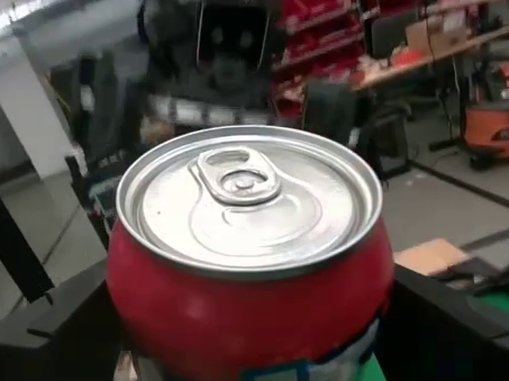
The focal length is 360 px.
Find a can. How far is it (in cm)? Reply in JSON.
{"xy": [250, 277], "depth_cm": 6.4}
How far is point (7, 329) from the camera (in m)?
0.06
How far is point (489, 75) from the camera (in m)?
2.40
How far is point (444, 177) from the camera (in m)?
2.57
